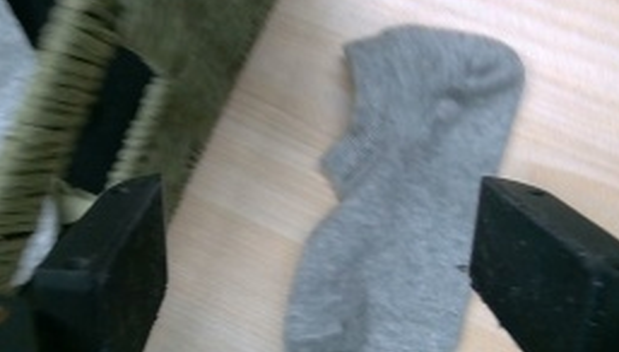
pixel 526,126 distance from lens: 212 mm.
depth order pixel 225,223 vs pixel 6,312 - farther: Pixel 225,223.
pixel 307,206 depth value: 217 mm.
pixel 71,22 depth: 103 mm.
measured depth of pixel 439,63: 204 mm.
